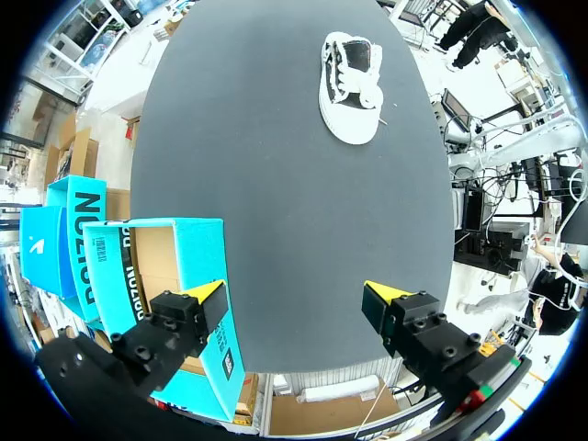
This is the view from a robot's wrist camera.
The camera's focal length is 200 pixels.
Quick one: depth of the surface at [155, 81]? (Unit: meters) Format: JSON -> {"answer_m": 0.303}
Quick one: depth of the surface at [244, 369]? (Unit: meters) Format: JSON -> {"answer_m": 0.312}
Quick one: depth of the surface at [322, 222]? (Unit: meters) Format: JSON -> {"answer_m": 0.315}
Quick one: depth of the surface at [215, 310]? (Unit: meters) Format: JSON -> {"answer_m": 0.093}
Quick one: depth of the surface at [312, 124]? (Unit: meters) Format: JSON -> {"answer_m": 0.313}
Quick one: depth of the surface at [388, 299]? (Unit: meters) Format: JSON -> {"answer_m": 0.082}
